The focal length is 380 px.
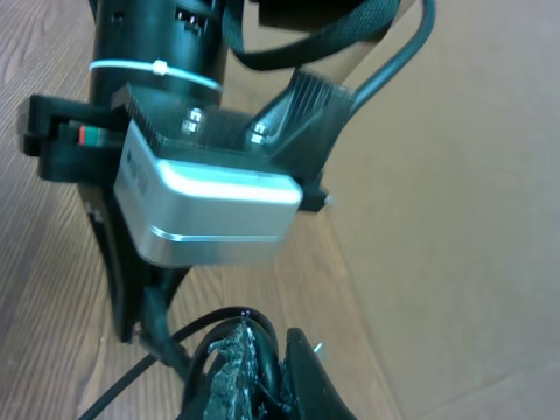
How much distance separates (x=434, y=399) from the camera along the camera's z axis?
0.464 m

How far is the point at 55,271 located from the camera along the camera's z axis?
0.338 meters

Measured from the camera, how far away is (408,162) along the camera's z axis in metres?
0.635

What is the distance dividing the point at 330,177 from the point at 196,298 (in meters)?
0.450

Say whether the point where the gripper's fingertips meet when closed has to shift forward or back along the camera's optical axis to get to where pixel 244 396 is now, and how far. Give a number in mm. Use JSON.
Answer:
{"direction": "back", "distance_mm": 33}

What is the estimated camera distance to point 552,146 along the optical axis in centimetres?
46.3

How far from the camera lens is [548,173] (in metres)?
0.455

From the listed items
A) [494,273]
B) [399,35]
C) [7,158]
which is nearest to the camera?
[7,158]

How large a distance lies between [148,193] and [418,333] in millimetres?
506

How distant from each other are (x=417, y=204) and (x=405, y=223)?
3.4 centimetres

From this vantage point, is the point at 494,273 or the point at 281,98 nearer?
the point at 281,98

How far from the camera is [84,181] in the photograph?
0.428 feet

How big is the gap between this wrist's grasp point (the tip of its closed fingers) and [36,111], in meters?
0.105

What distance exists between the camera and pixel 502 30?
58.6 cm

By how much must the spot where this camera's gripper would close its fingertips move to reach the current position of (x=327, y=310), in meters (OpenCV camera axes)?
(0.068, 0.110, 0.448)

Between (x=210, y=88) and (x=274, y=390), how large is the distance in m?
0.125

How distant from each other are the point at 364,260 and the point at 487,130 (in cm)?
27.0

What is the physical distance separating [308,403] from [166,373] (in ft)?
1.051

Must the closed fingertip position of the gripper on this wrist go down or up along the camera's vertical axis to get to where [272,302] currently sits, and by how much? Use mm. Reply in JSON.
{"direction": "down", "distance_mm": 84}

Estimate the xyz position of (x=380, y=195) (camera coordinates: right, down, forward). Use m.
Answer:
(0.175, -0.025, 0.658)

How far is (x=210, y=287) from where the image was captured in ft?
1.438

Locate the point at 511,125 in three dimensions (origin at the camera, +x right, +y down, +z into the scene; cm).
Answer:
(31.8, -11.6, 51.5)

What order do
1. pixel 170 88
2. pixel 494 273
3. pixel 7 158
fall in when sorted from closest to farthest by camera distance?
pixel 170 88
pixel 7 158
pixel 494 273

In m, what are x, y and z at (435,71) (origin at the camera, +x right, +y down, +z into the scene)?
(0.275, -0.244, 0.663)

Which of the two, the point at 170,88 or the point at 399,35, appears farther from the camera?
the point at 399,35

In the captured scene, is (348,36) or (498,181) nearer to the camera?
(348,36)

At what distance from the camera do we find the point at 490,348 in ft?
1.433
